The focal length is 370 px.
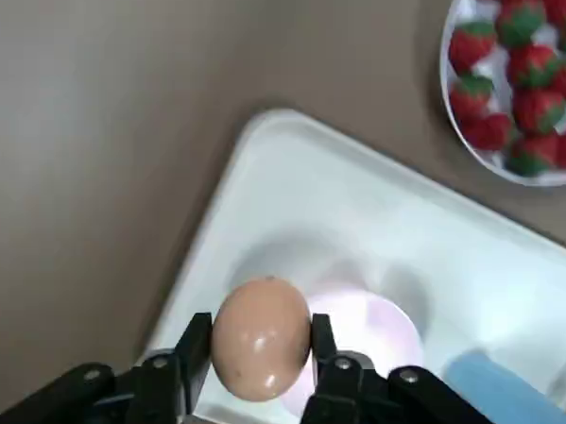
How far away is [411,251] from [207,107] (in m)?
0.20

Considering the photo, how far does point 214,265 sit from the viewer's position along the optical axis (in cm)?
29.9

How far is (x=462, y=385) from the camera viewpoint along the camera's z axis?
32.0 cm

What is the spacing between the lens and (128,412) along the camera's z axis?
8.0cm

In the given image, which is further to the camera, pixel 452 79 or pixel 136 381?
pixel 452 79

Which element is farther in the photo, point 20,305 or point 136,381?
point 20,305

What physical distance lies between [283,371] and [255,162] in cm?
17.9

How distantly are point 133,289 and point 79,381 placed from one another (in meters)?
0.21

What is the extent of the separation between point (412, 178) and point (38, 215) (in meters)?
0.29

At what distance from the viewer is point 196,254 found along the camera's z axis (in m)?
0.30

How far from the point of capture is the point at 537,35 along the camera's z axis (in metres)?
0.27

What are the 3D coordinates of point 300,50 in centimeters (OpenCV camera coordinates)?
(1.3, -11.9, 27.1)

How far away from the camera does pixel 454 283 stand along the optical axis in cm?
32.2

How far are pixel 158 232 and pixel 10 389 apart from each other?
0.19 metres

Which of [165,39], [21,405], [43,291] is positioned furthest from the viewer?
[43,291]

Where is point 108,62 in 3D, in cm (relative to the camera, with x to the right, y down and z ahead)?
(-12.5, -10.7, 26.0)

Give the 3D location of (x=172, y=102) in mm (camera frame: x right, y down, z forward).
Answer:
(-81, -81, 270)

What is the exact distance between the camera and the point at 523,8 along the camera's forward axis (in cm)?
25.9

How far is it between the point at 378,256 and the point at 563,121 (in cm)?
17.7

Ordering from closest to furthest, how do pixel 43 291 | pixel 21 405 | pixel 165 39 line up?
pixel 21 405 < pixel 165 39 < pixel 43 291

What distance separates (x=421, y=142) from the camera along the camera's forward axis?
294mm

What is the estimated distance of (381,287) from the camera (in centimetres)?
31.7

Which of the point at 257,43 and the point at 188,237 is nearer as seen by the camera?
the point at 257,43
